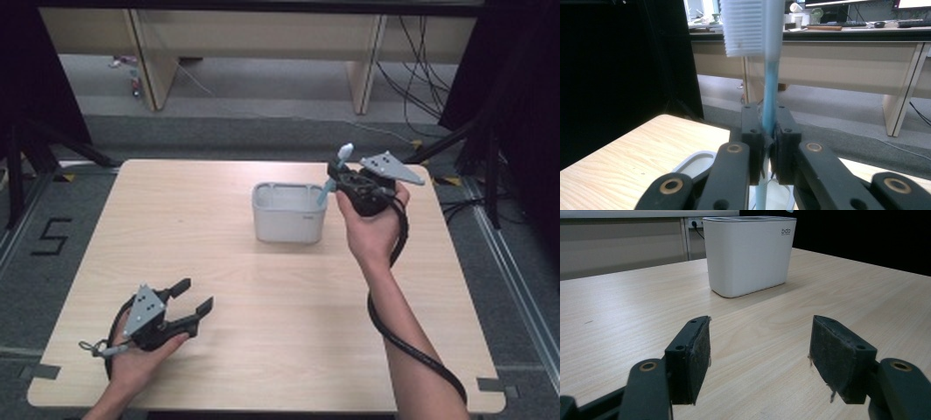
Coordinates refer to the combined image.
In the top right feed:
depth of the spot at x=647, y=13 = 3.7 ft
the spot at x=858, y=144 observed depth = 4.6 ft
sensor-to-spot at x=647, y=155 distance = 1.5 ft
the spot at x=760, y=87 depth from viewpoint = 6.3 ft
